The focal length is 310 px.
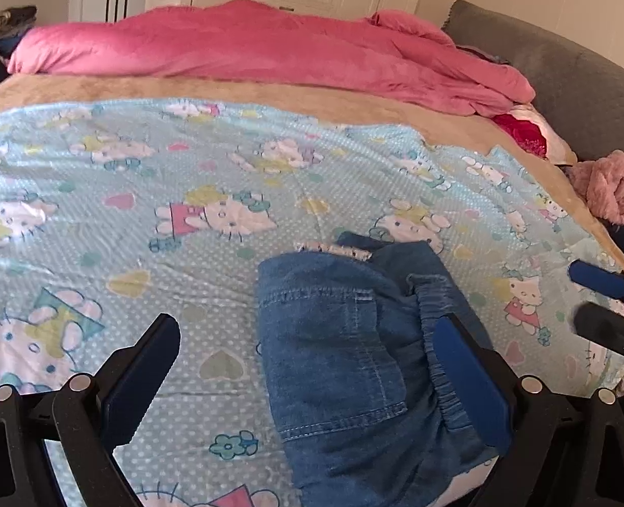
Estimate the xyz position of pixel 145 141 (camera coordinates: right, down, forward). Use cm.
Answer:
(-22.7, -15.0, 36.5)

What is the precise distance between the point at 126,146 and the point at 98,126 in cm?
9.1

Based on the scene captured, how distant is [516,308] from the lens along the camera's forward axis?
298mm

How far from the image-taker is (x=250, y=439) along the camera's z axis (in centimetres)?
17.0

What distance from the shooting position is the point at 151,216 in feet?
0.923

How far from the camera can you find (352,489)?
13.2 centimetres

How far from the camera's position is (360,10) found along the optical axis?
2104 millimetres

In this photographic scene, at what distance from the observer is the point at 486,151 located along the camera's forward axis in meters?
0.716

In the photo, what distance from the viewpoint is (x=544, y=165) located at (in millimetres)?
837

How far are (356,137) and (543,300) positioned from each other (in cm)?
39.6

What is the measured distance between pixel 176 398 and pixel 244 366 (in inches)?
2.08

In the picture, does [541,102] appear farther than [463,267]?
Yes

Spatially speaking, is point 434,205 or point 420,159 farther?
point 420,159

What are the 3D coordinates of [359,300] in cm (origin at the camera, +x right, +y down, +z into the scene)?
(3.1, 3.2, 20.7)

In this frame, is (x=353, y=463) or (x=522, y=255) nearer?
(x=353, y=463)

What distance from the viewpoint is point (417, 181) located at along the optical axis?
1.521 ft

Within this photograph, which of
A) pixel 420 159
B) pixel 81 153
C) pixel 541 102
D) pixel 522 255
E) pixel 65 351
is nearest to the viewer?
pixel 65 351

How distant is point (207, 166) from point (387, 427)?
337 mm

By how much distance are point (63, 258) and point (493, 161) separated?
828mm

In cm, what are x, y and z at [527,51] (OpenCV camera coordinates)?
(117.8, -105.4, 112.7)

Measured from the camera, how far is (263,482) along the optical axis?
15.4cm

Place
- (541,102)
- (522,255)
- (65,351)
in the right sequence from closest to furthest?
(65,351) → (522,255) → (541,102)

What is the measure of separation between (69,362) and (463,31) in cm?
231.5
